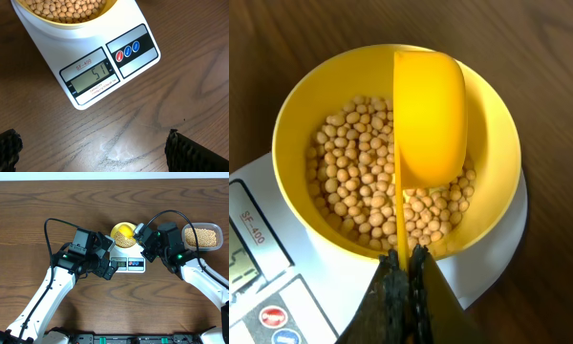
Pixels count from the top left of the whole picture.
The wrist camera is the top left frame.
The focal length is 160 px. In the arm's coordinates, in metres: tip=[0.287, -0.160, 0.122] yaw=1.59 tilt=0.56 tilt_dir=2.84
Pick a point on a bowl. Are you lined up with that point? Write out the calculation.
Bowl: pixel (62, 21)
Spot straight below the gripper: (76, 115)
Gap right in the picture ≈ -0.022 m
Gap up in the picture ≈ 0.110 m
Picture right, in the arm's axes = (cos(yaw), sin(yaw)) = (cos(1.59), sin(1.59)) = (-0.019, 1.000)
Picture up, in the arm's axes = (-sin(yaw), cos(yaw)) = (-1.000, -0.019)
Move = gap right × picture right + gap up × picture up = -0.022 × (-0.019, 1.000) + 0.110 × (-1.000, -0.019) = (-0.110, -0.024) m
New position = tip + move = (0.287, -0.160) + (-0.110, -0.024) = (0.177, -0.184) m
Distance to move = √((-0.110)² + (-0.024)²) = 0.113 m
Lined up (within 0.02 m)? 0.113 ≥ 0.02, so no
